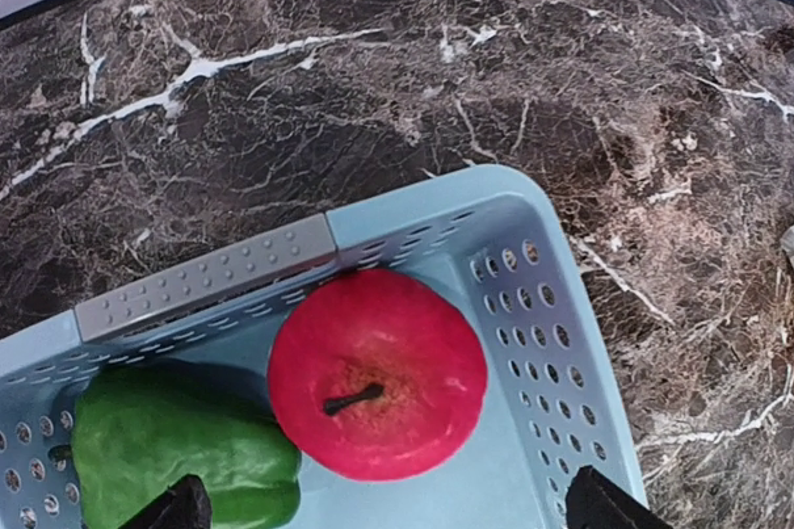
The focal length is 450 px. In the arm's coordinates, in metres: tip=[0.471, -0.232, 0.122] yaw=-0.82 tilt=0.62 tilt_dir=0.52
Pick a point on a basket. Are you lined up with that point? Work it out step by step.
Basket: at (572, 411)
Going straight down, the gripper lands at: (369, 458)
Gap right in the image ~ 0.073 m
Gap up in the image ~ 0.010 m
Image right, in the arm's axes = (cos(yaw), sin(yaw)) = (cos(-0.82), sin(-0.82)) = (0.682, -0.731)
Image up, in the arm's axes = (-sin(yaw), cos(yaw)) = (0.731, 0.682)
Move = gap right * image right + gap up * image up = 0.073 * (0.682, -0.731) + 0.010 * (0.731, 0.682) = (0.057, -0.047) m
Target = tip + move = (0.471, -0.232) + (0.057, -0.047) = (0.528, -0.279) m
Length of the move = sqrt(0.057**2 + (-0.047)**2) = 0.074 m
Lined up (within 0.02 m)? 0.074 >= 0.02, so no
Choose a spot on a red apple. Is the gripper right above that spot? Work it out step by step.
Red apple: at (378, 366)
Going straight down, the gripper lands at: (369, 458)
Gap right in the image ~ 0.003 m
Gap up in the image ~ 0.030 m
Image right, in the arm's axes = (cos(yaw), sin(yaw)) = (cos(-0.82), sin(-0.82)) = (0.682, -0.731)
Image up, in the arm's axes = (-sin(yaw), cos(yaw)) = (0.731, 0.682)
Move = gap right * image right + gap up * image up = 0.003 * (0.682, -0.731) + 0.030 * (0.731, 0.682) = (0.024, 0.018) m
Target = tip + move = (0.471, -0.232) + (0.024, 0.018) = (0.495, -0.214) m
Length of the move = sqrt(0.024**2 + 0.018**2) = 0.030 m
Lined up (within 0.02 m)? 0.030 >= 0.02, so no
